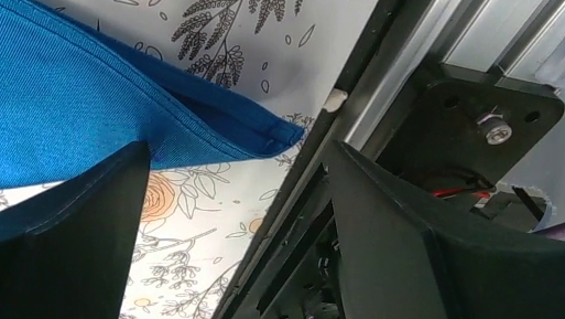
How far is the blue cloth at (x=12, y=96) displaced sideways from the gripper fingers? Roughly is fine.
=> 0.07 meters to the left.
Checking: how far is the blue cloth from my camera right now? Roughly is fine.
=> 0.14 meters.
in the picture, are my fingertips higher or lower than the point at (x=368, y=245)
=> Higher.
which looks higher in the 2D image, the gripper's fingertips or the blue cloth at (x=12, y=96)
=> The blue cloth at (x=12, y=96).
